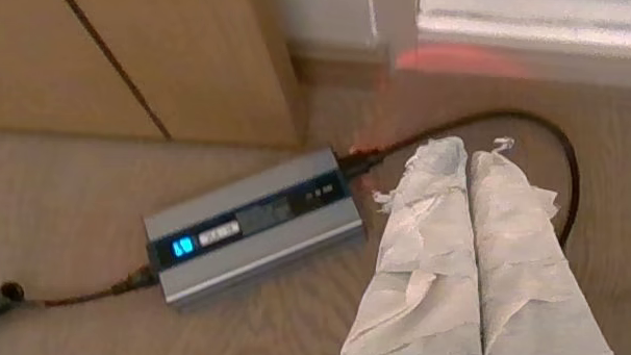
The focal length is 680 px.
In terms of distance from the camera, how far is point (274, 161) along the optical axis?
78.4cm

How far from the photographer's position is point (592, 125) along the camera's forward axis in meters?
0.75

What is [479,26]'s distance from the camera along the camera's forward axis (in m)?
0.75

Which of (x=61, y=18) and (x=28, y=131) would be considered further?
(x=28, y=131)

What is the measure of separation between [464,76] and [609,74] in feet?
0.55

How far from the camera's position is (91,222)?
2.581 feet

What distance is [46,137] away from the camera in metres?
0.84

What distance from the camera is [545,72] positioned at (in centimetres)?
77.3

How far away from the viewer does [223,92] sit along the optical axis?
2.261ft

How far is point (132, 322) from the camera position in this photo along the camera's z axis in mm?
730

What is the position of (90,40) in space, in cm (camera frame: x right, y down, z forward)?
(-20.0, -12.3, 63.8)

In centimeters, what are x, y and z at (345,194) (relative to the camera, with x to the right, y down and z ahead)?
(3.2, 1.7, 70.4)

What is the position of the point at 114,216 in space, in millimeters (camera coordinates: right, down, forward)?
(-222, 43, 786)

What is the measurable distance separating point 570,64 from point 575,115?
0.06 m

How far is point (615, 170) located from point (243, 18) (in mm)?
438

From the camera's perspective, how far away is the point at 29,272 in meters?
0.77

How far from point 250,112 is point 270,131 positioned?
4.2 centimetres

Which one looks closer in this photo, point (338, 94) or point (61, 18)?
point (61, 18)

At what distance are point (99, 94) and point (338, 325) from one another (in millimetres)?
341

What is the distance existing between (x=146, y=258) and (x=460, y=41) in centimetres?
42.4
